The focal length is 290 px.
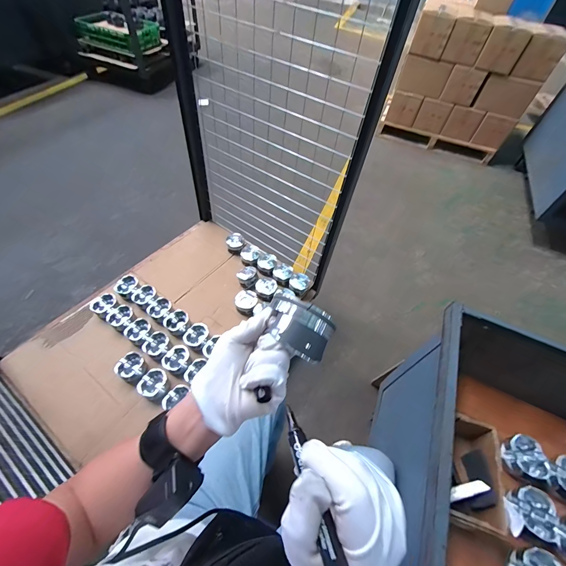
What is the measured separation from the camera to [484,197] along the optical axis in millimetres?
2087

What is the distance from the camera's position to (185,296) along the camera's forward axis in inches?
47.05

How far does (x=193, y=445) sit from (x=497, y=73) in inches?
109.08

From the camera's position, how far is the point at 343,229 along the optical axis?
1749mm

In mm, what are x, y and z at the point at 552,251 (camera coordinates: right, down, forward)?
(1615, -191, 1724)

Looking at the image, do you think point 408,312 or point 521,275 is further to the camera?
point 521,275

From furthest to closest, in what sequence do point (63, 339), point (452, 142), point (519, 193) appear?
1. point (452, 142)
2. point (519, 193)
3. point (63, 339)

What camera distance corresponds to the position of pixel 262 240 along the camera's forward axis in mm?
1584

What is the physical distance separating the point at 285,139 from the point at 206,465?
918mm

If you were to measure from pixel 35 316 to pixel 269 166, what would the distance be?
1.223m

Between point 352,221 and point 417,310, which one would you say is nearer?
point 417,310

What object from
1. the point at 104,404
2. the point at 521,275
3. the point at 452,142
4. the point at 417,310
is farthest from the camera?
the point at 452,142

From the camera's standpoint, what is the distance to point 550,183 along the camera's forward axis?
64.61 inches

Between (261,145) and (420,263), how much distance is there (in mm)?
1130

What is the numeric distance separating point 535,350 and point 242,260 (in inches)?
40.57

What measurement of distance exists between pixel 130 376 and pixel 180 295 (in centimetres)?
36.9

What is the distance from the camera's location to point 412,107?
2268 mm

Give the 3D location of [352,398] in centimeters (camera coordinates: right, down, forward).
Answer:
(29.8, 49.5, 123.2)

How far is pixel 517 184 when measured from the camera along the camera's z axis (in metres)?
2.146

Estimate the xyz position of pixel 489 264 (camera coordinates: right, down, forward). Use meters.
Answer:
(1.188, -0.104, 1.653)

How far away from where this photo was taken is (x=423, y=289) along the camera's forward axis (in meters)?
1.518

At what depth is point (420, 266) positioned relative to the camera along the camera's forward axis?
1.637 m
